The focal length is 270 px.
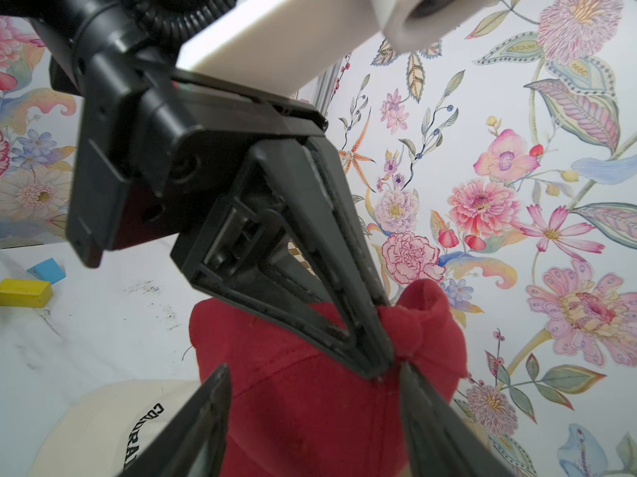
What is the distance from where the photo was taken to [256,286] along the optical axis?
107 millimetres

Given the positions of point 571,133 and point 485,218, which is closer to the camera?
point 571,133

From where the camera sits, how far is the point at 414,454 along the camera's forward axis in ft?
0.284

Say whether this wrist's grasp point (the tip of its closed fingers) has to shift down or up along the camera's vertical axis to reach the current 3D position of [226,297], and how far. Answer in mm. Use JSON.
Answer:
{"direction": "up", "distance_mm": 26}

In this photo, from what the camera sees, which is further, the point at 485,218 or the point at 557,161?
the point at 485,218

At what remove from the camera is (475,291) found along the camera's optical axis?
1.800 feet

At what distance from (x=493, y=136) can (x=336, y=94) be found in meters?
0.441

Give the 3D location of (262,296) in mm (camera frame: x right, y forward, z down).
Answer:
(-22, 104, 21)

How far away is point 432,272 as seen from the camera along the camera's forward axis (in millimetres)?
609

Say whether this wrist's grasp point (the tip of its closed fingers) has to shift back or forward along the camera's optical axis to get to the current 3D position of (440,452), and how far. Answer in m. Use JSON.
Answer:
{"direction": "back", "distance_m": 0.026}

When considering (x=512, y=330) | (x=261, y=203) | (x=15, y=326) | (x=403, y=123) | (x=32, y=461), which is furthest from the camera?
(x=403, y=123)

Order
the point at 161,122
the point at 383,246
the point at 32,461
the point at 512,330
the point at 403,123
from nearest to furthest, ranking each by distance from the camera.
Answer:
the point at 161,122
the point at 32,461
the point at 512,330
the point at 403,123
the point at 383,246

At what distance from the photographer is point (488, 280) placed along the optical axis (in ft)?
1.733

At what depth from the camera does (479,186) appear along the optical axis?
0.517 metres

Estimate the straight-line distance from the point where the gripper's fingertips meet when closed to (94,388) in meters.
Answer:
0.461

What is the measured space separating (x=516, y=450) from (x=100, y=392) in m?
0.726

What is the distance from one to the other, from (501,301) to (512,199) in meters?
0.180

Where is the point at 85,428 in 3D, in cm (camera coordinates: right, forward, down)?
(-30.2, 34.9, 23.0)

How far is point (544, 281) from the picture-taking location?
468 mm

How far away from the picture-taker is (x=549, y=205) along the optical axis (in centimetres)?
44.8

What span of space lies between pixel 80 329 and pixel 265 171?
54.3cm

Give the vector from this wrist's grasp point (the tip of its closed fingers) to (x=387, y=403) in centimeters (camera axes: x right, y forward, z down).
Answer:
(2.7, 0.7, 1.1)

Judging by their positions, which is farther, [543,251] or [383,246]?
[383,246]

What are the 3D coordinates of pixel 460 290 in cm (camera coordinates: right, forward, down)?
(29.7, 56.9, 10.0)

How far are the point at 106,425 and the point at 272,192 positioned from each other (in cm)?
44.8

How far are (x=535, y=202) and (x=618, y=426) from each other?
1.125 feet

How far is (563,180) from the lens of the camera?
1.420 ft
